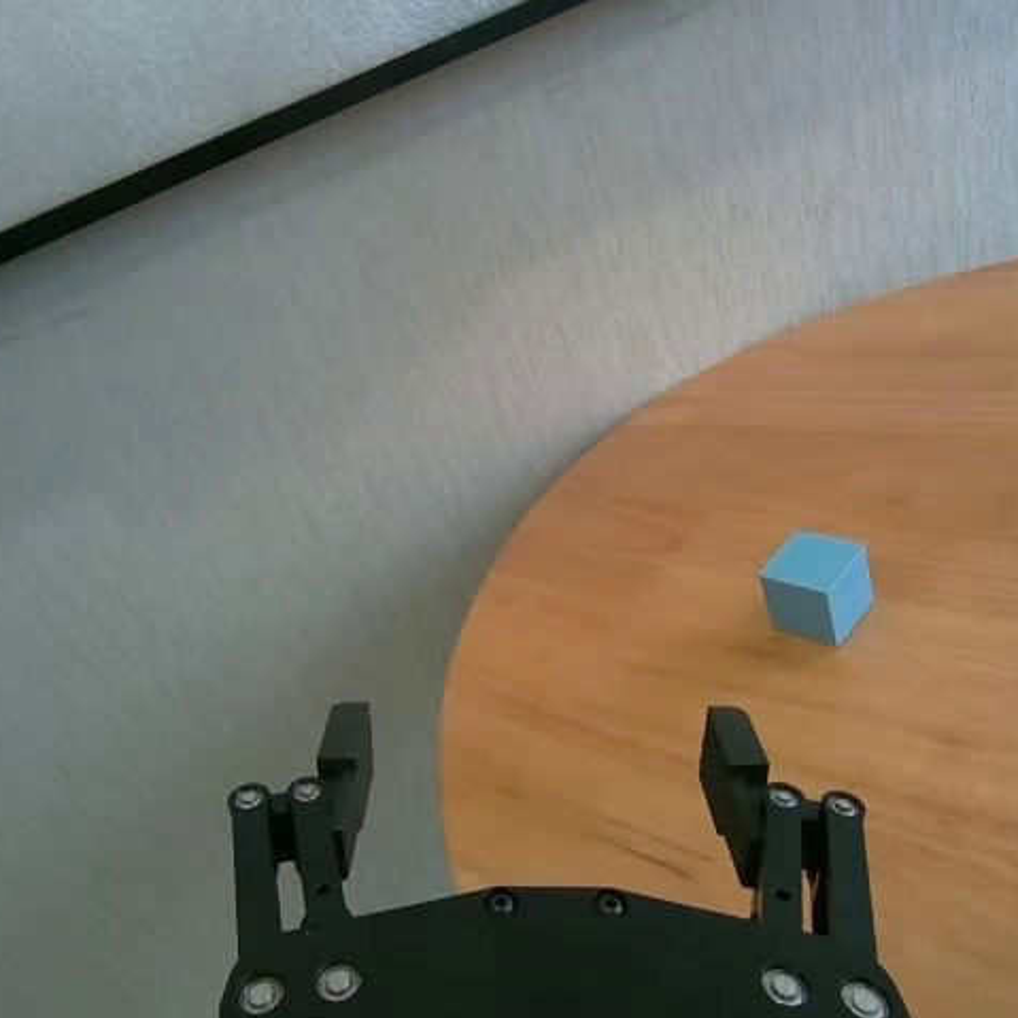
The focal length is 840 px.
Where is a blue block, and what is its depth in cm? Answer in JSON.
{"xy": [819, 585], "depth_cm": 32.2}
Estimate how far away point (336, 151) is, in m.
0.45
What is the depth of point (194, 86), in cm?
38.4
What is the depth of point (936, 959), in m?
0.23
